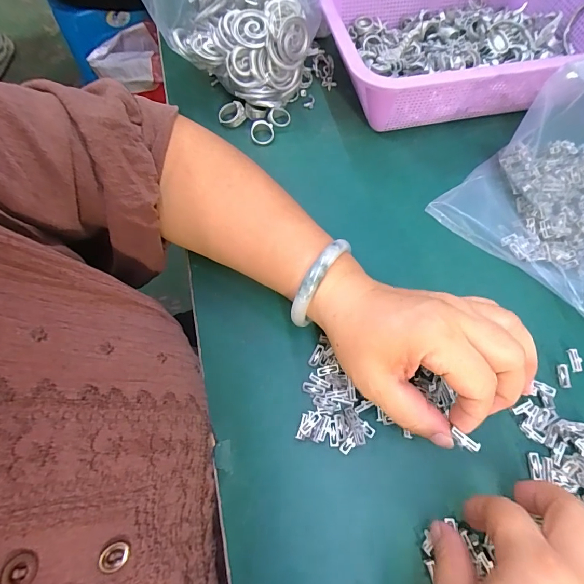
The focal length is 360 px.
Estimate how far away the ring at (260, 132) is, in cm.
37.2
